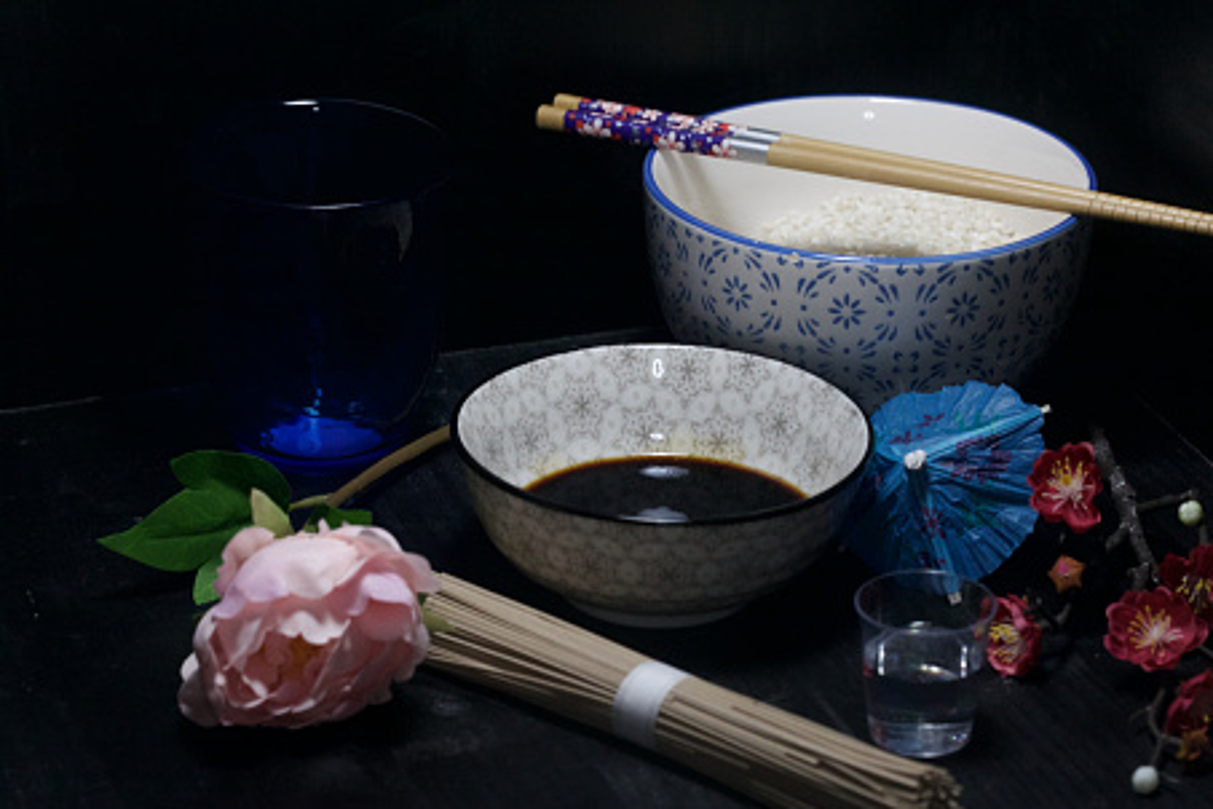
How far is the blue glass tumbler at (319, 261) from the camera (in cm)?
92.9
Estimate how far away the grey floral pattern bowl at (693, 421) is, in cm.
89.8
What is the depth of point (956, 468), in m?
0.875
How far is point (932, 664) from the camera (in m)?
0.823
